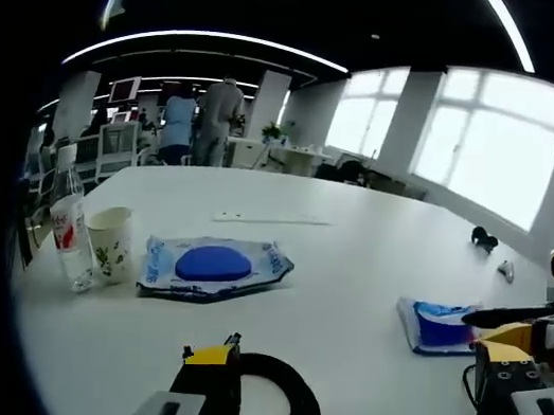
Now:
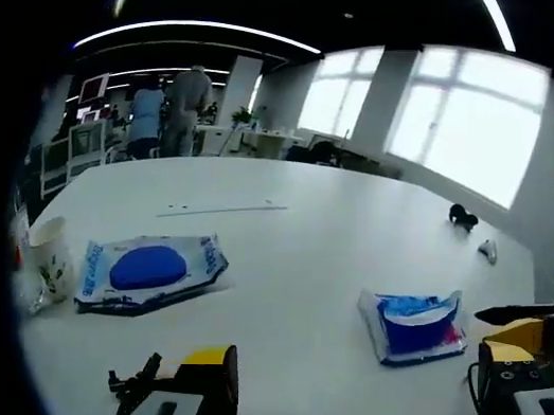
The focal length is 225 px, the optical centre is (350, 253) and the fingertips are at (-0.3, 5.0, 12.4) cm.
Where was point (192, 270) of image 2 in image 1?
[258, 269]
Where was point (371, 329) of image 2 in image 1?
[407, 327]
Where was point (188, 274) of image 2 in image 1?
[254, 273]
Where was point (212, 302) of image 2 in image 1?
[276, 298]
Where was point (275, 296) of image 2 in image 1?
[330, 297]
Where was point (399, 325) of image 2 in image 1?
[431, 322]
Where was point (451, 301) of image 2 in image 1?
[471, 309]
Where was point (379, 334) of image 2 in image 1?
[414, 330]
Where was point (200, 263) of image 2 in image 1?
[265, 264]
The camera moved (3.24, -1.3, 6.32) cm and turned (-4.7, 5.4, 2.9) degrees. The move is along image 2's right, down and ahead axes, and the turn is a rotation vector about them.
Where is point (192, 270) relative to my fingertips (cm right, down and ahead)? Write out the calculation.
Match in image 1: (258, 269)
Lens distortion: too large to triangulate
Depth ≈ 22.0 cm
Right of the camera ≈ -19.0 cm
Down from the camera ≈ 2.1 cm
Offset = (right, down, depth) − fingertips = (-19.0, 2.1, 22.0) − (-0.3, 5.0, 12.4) = (-18.7, -2.9, 9.6) cm
Would closing now pinch that exact spot? no
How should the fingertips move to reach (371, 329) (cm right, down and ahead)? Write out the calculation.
Match in image 1: (407, 327)
Lens distortion: too large to triangulate
Depth ≈ 24.3 cm
Right of the camera ≈ 2.4 cm
Down from the camera ≈ 8.6 cm
Offset = (right, down, depth) − fingertips = (2.4, 8.6, 24.3) − (-0.3, 5.0, 12.4) = (2.7, 3.6, 11.9) cm
Would closing now pinch that exact spot? no
